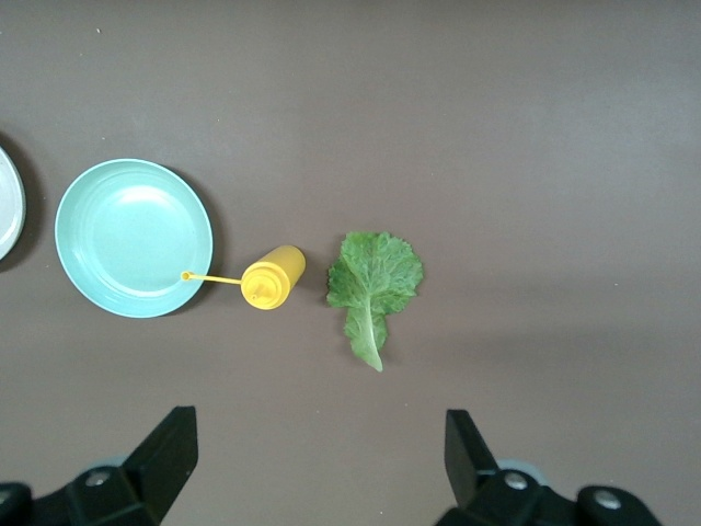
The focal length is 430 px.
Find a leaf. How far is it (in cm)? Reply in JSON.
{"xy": [376, 274], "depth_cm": 52.9}
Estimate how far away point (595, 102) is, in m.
0.506
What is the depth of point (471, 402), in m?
0.573
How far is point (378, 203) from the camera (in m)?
0.533
